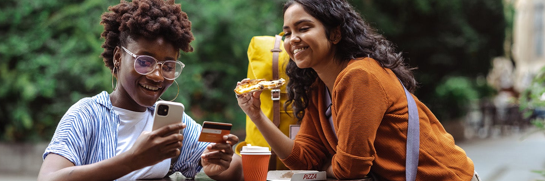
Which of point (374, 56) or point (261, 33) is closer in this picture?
point (374, 56)

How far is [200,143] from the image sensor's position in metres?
2.53

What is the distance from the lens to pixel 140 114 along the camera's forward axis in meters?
2.39

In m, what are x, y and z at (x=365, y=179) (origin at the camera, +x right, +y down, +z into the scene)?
(0.44, 0.42, 2.53)

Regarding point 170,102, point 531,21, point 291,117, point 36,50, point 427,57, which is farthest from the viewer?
point 531,21

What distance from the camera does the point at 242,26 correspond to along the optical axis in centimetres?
835

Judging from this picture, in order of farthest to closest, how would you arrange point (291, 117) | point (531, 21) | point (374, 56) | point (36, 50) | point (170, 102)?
point (531, 21) > point (36, 50) > point (291, 117) > point (374, 56) > point (170, 102)

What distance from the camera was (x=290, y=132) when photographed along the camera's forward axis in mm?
3204

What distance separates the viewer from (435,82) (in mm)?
13782

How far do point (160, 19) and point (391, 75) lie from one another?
1135 millimetres

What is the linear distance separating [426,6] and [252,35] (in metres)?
4.80

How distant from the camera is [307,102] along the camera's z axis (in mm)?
2946

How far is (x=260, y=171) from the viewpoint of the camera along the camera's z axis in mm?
2228

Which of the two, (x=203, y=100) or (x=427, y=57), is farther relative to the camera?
(x=427, y=57)

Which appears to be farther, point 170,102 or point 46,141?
point 46,141

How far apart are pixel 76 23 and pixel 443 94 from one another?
1016cm

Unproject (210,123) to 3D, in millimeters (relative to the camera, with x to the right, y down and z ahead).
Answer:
(-234, 127, 2028)

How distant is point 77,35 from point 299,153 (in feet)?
19.8

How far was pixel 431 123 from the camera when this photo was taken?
2737 mm

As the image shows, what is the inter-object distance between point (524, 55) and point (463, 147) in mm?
40887

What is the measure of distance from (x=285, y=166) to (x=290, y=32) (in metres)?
0.80

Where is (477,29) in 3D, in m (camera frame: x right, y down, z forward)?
(5.15, -1.53, 13.45)

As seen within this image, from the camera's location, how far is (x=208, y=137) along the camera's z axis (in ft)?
6.81
